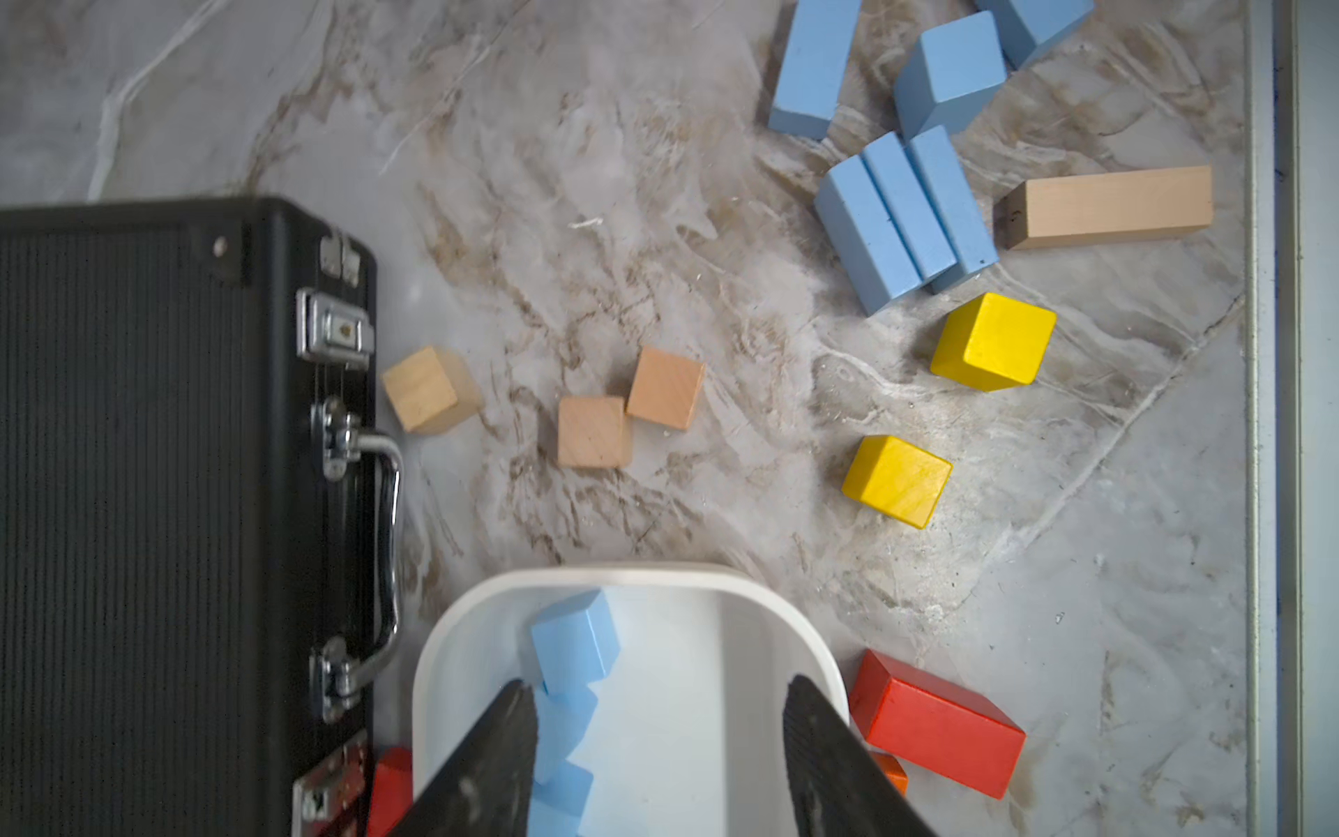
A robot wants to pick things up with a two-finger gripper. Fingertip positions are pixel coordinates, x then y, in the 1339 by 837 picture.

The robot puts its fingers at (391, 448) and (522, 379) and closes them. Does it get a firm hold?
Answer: No

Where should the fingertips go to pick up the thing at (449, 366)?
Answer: [[427, 343], [476, 438]]

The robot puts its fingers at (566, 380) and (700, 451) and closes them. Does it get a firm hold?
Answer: Yes

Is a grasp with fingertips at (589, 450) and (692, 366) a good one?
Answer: No

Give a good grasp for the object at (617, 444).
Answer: [[553, 424], [725, 398]]

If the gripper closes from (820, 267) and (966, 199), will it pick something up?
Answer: Yes

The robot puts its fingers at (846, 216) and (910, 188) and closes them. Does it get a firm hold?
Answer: No

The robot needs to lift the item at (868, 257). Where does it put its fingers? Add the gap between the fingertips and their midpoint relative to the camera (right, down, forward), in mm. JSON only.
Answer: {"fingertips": [[825, 307], [981, 193]], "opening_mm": 87, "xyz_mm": [113, -80, 221]}

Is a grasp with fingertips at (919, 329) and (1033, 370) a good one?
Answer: Yes

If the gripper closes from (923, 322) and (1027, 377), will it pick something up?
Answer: Yes

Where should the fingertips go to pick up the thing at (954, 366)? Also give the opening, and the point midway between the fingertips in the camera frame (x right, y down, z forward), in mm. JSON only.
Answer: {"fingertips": [[908, 337], [1044, 372]], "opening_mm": 62, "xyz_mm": [145, -33, 217]}

